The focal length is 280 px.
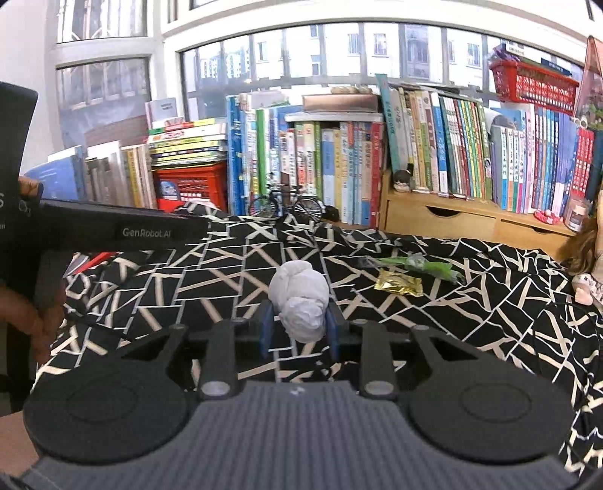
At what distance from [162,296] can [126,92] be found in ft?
2.411

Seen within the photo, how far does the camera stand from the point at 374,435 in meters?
0.042

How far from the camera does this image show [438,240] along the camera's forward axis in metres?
0.519

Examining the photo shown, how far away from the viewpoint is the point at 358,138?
547 millimetres

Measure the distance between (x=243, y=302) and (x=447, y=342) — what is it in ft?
1.195

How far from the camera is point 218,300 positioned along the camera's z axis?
41.3cm

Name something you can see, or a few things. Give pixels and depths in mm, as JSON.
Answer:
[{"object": "crumpled white tissue", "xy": [302, 302], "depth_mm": 123}]

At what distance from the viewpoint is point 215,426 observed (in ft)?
0.144

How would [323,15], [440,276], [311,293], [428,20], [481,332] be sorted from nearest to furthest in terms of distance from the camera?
1. [311,293]
2. [481,332]
3. [440,276]
4. [428,20]
5. [323,15]

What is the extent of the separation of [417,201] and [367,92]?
0.846 feet

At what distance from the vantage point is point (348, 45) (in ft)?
2.183

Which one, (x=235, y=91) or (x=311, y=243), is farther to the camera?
(x=235, y=91)

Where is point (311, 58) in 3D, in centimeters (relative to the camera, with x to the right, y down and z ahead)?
(4.1, -55.1, 72.5)

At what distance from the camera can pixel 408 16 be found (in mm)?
487

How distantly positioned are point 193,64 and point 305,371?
3.347ft

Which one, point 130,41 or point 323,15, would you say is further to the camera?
point 130,41

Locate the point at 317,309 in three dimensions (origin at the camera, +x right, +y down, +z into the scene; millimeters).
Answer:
(9, 31, 122)

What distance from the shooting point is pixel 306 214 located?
62.7 cm
